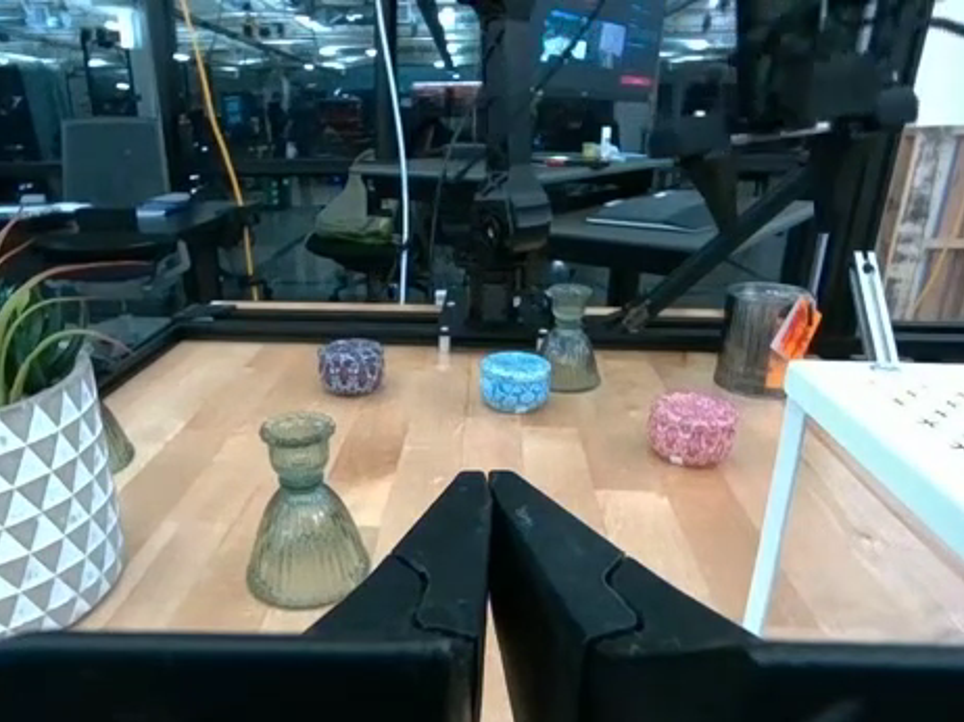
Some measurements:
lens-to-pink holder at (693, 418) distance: 497 millimeters
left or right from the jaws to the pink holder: Right
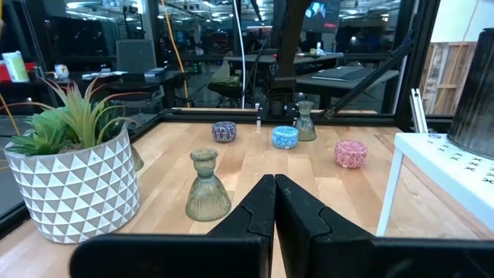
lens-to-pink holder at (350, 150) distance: 496 millimeters
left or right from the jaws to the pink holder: Right
